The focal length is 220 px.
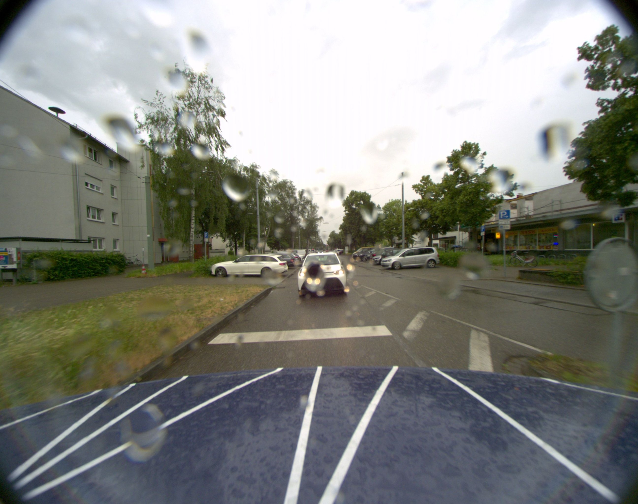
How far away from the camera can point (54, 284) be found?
1181cm

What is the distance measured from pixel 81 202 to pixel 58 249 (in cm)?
737

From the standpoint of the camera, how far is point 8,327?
15.2 feet

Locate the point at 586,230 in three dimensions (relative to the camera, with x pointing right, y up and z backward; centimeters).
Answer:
(2292, 209, -1928)

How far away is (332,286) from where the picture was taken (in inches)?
287

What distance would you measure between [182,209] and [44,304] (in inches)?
436

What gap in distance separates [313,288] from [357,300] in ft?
4.97

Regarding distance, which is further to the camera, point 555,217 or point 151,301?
point 555,217

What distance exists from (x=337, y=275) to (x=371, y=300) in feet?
4.60

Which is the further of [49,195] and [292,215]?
[292,215]

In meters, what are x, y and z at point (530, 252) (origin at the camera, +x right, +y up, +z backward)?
(20.97, 0.24, -22.36)

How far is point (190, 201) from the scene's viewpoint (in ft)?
61.0

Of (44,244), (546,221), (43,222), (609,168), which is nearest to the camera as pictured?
(609,168)

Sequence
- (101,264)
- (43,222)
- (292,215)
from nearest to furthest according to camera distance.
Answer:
(101,264) → (43,222) → (292,215)

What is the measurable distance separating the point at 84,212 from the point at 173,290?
16288 millimetres

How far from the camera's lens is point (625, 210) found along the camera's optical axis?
1453cm

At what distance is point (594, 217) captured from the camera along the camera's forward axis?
16958 millimetres

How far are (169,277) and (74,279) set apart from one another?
472 cm

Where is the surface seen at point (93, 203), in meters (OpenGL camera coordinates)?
(-19.69, 4.38, -19.44)

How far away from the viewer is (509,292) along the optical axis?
816 centimetres

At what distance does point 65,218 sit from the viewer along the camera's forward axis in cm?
1738

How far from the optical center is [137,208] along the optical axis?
23.6 metres

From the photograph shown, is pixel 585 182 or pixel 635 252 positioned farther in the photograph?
pixel 635 252
